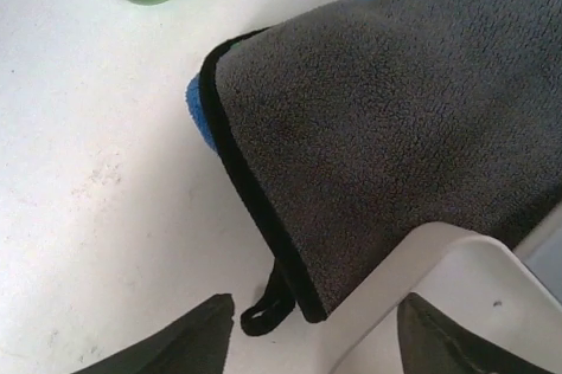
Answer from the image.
Q: With x growing to the right, is centre_x minus the grey cloth at pixel <458, 96>'s x greater than zero?
A) no B) yes
A: A) no
Q: If you cut the picture in two and binned the half with the part of the grey cloth at pixel <458, 96>, which half, right or left, did you bin?
A) left B) right
A: B) right
